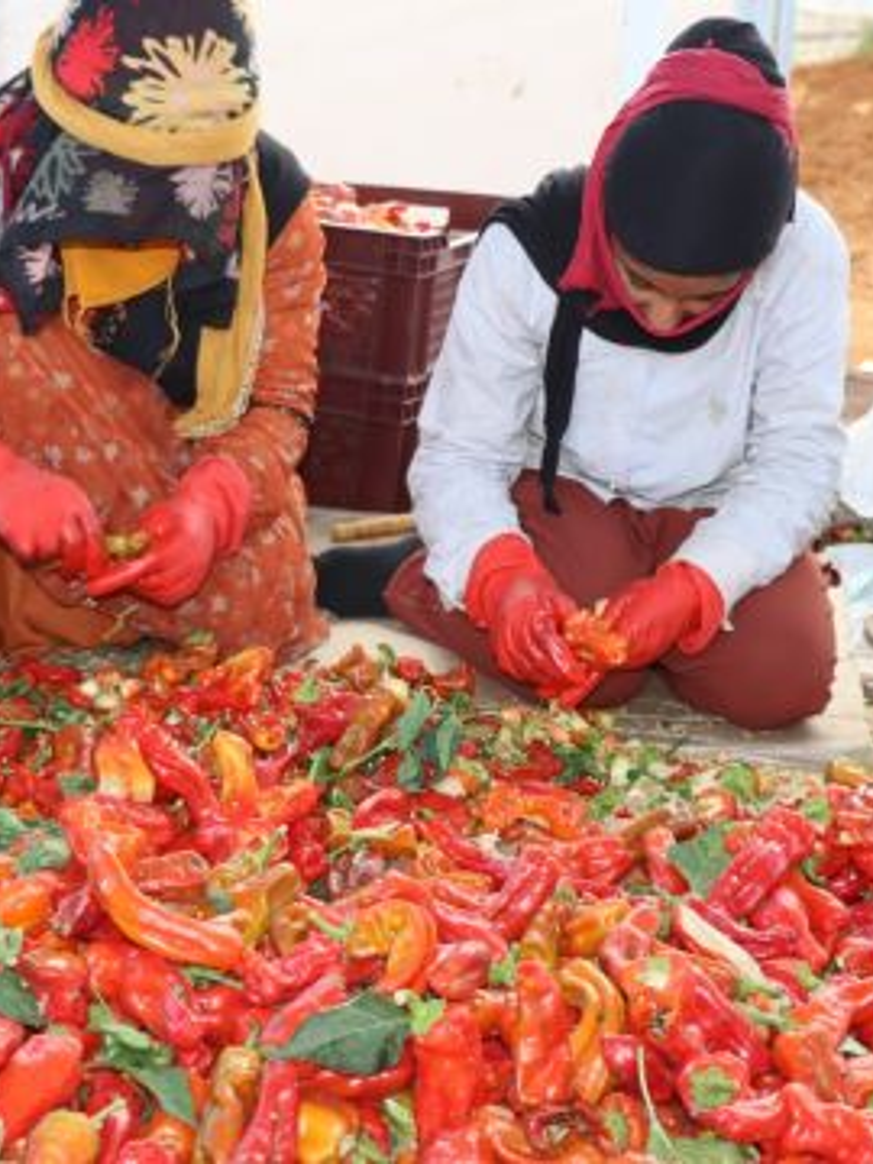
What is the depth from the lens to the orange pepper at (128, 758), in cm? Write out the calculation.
Edge pixels: (120, 723), (120, 800)
True size across the view: about 11.8 cm
Size in the image = 800 - 723 = 77 px
Focal length: about 2080 px
Distance = focal length * true size / size in the image = 2080 * 11.8 / 77 = 318.8 cm
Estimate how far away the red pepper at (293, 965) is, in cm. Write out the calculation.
Edge pixels: (246, 993), (341, 946)
True size across the view: about 13.1 cm
Size in the image = sqrt((341 - 246)^2 + (993 - 946)^2) = 106 px
Distance = focal length * true size / size in the image = 2080 * 13.1 / 106 = 257.1 cm
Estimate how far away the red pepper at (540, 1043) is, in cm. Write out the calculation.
Edge pixels: (540, 961), (538, 1109)
True size across the view: about 17.7 cm
Size in the image = sqrt((540 - 538)^2 + (1109 - 961)^2) = 148 px
Distance = focal length * true size / size in the image = 2080 * 17.7 / 148 = 248.8 cm
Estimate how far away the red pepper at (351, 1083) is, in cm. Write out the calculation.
Edge pixels: (303, 1085), (412, 1076)
True size across the view: about 12.9 cm
Size in the image = sqrt((412 - 303)^2 + (1085 - 1076)^2) = 109 px
Distance = focal length * true size / size in the image = 2080 * 12.9 / 109 = 246.2 cm
